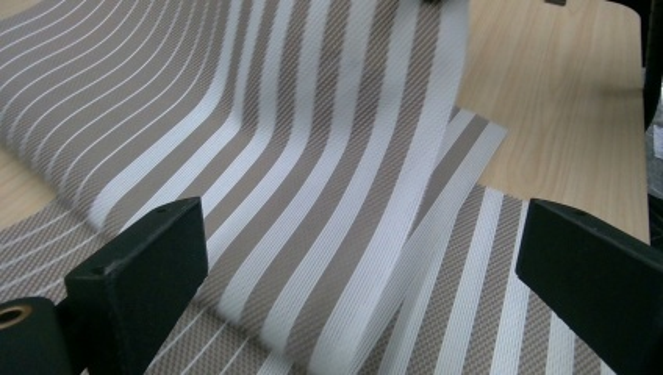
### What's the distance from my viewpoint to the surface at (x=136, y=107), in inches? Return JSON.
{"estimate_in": 9.9}

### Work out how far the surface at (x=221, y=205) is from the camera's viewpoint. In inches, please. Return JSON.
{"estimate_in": 7.9}

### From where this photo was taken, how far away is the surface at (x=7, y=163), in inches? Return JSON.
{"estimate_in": 8.6}

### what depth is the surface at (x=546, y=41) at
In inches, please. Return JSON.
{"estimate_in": 12.8}

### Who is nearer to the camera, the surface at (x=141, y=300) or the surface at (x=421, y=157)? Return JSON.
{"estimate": "surface at (x=141, y=300)"}

